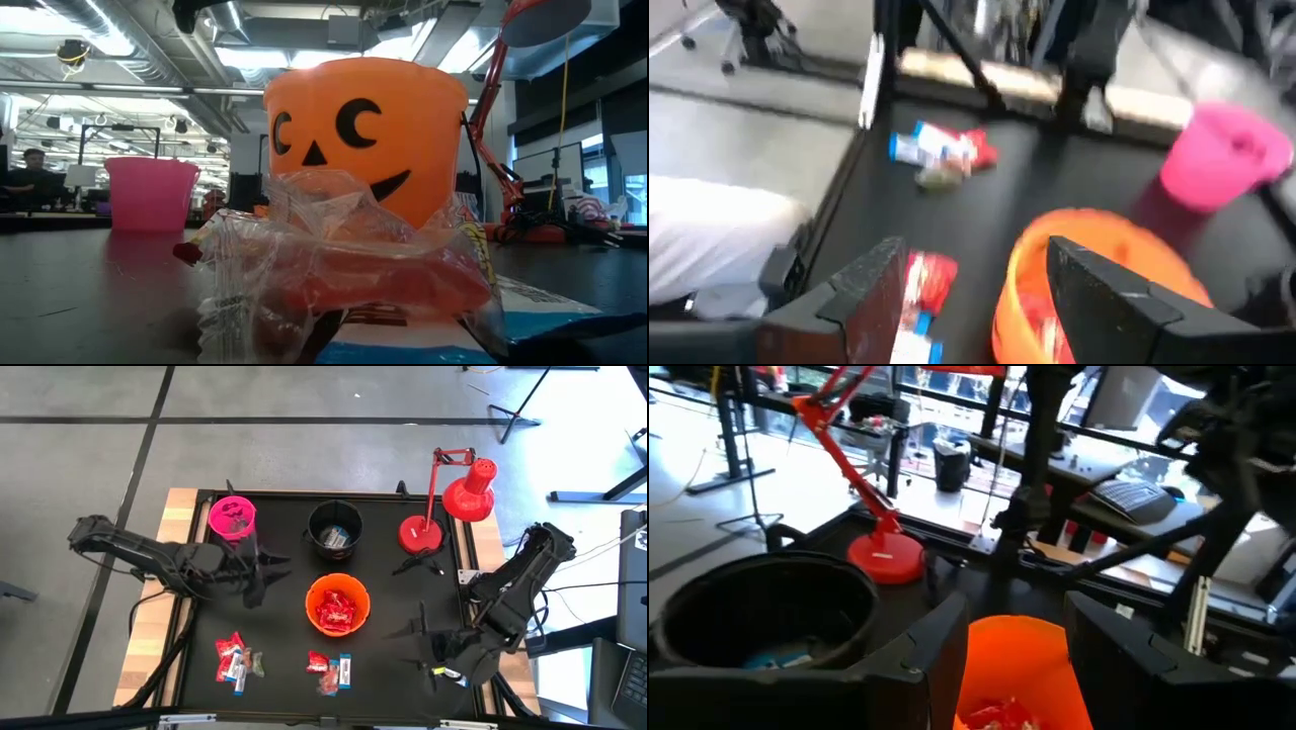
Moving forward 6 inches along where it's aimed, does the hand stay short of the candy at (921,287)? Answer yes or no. Yes.
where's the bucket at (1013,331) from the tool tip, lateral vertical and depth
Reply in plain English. The fingertips will meet the bucket at (1013,331) after a gripper-frame move of 1.9 inches to the right, 5.9 inches down and 5.6 inches forward.
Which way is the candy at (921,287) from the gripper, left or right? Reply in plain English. Relative to my fingers, the candy at (921,287) is on my left.
